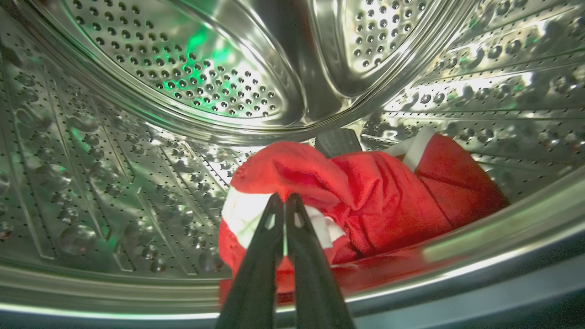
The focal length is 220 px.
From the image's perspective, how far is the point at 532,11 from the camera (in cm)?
21.4

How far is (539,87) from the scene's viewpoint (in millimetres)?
212

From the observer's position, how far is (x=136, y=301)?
0.151 metres

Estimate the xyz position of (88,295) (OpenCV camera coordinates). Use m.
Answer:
(-0.135, 0.093, 0.142)

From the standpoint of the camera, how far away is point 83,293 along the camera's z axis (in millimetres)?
142

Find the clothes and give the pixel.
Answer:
[388,200]

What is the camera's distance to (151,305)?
0.152 meters

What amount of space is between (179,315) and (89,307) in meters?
0.056

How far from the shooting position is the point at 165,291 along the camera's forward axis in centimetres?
16.2

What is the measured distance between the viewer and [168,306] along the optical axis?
0.505 ft

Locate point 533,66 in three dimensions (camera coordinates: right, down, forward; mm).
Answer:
(250, -93, 219)

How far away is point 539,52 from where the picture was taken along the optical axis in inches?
8.47

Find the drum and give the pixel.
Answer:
(114, 151)

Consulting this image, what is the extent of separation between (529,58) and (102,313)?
431 millimetres
